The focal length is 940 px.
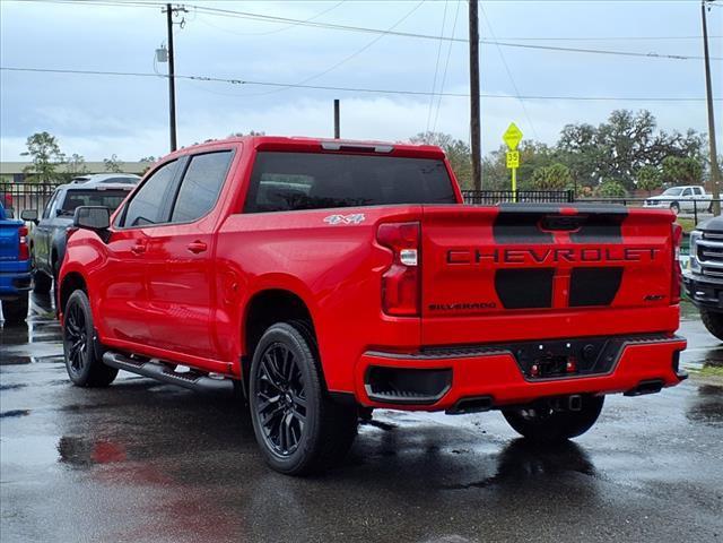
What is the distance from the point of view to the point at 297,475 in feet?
17.4

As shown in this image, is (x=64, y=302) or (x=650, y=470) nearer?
(x=650, y=470)

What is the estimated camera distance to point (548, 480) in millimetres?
5309

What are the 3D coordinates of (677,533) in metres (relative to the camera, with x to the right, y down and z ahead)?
(1.48, 1.22, 4.38)

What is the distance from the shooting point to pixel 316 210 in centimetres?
512

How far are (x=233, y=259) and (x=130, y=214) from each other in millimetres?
2043

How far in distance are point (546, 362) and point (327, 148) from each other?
231cm

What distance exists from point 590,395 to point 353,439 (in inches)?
52.5

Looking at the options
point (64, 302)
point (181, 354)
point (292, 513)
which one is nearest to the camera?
point (292, 513)

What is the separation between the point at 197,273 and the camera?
6152 millimetres

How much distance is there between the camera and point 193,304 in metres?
6.24

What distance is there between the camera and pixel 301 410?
17.4ft

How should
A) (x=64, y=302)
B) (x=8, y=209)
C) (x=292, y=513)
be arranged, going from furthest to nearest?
(x=8, y=209) → (x=64, y=302) → (x=292, y=513)

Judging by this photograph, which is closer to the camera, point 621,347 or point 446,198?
point 621,347

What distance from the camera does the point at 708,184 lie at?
68938 millimetres

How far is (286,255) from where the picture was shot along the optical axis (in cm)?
527

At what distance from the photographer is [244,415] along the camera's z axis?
280 inches

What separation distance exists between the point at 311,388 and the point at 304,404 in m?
0.18

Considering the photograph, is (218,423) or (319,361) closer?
(319,361)

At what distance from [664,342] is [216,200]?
9.69ft

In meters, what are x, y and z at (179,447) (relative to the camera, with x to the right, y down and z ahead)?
(-1.19, 1.15, 6.13)

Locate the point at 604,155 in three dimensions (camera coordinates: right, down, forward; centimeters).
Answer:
(2028, -965, 7800)

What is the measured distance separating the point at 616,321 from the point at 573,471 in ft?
3.14
